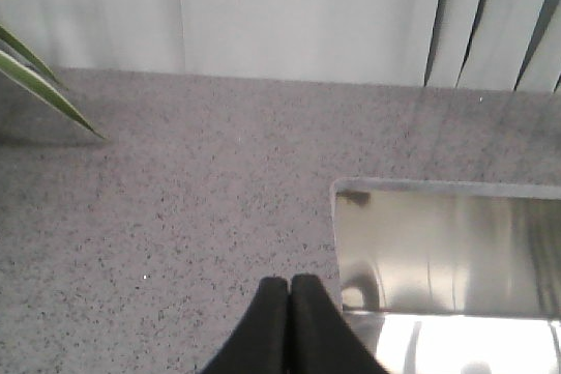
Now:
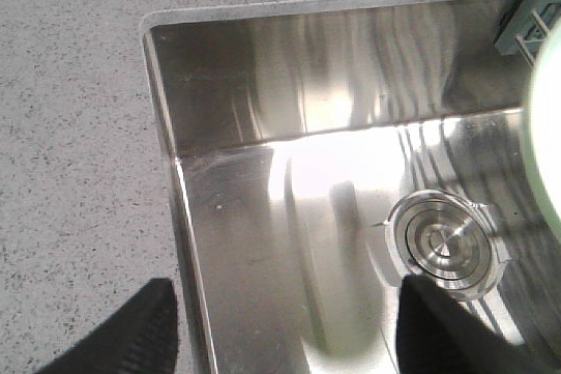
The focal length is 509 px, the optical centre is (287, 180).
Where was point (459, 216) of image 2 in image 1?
out of view
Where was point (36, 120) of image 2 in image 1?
[238, 255]
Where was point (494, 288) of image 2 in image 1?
out of view
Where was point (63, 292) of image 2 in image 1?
out of view
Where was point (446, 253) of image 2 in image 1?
out of view
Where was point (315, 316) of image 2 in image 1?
out of view
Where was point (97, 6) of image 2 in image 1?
[297, 168]
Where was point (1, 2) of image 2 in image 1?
[222, 156]
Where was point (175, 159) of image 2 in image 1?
hidden
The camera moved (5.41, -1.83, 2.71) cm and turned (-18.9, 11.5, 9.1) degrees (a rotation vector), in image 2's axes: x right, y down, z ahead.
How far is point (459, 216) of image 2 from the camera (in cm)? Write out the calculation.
Match in image 1: out of view, so can't triangulate
Depth by eye ~ 60.5 cm
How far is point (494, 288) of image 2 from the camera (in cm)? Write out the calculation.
Match in image 1: out of view, so can't triangulate
Depth by eye ~ 56.6 cm
